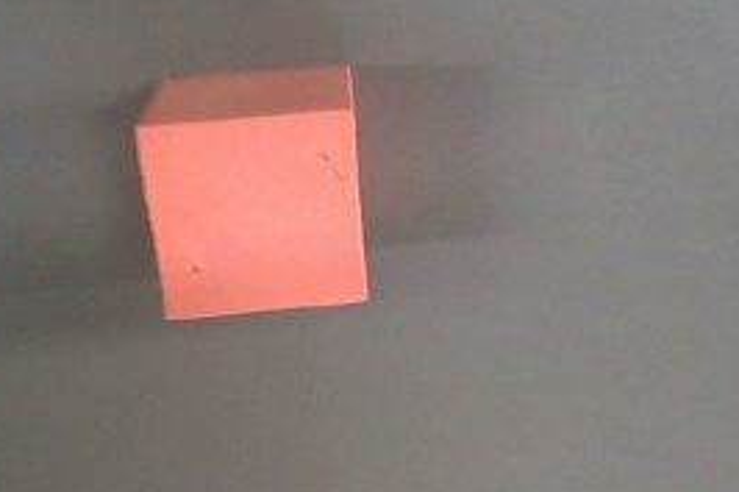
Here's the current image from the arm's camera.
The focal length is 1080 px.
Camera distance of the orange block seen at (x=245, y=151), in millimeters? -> around 313 millimeters
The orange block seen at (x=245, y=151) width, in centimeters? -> around 6.2 centimeters
